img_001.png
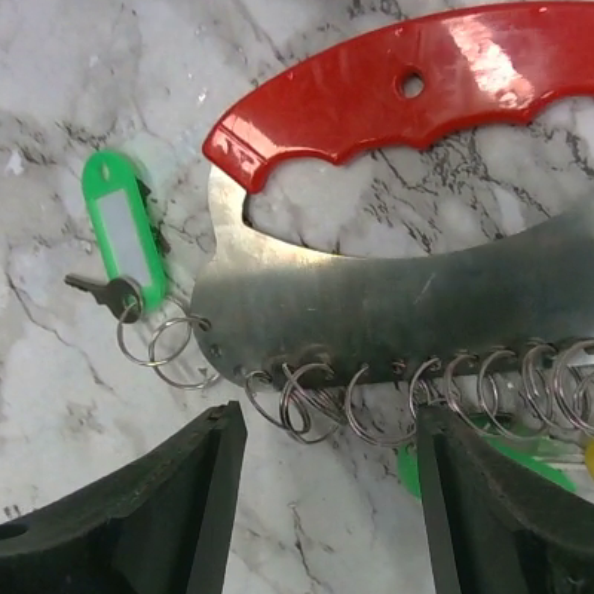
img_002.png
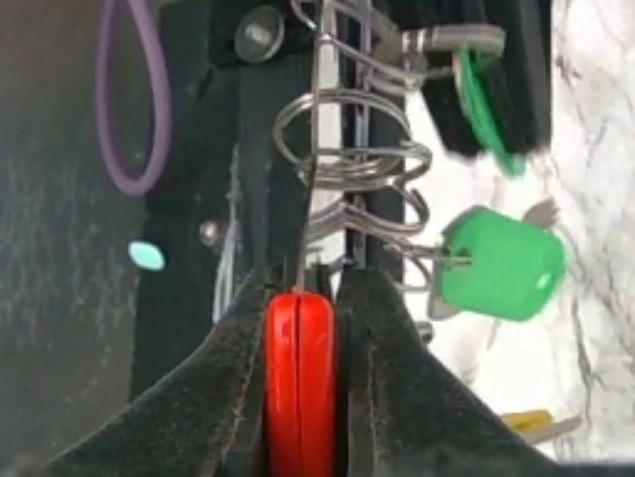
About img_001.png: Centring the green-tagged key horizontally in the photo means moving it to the right.
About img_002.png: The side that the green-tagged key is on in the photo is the right.
